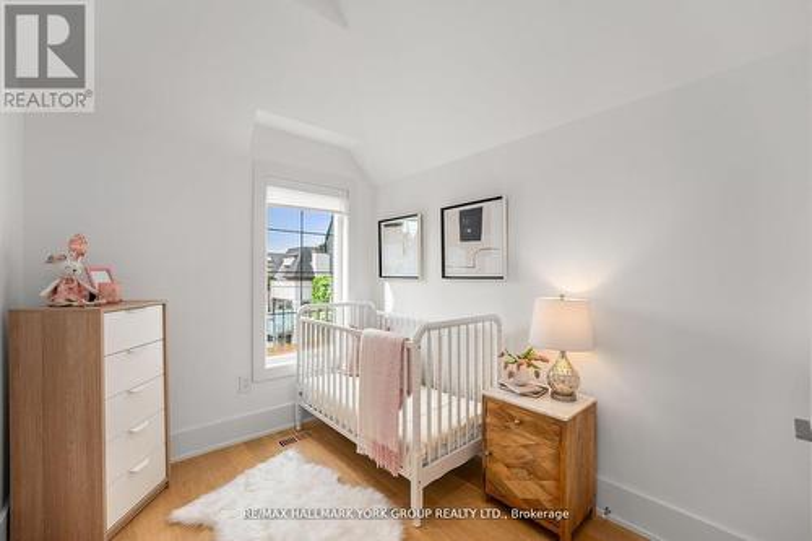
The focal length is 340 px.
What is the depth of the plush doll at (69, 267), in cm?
161.3
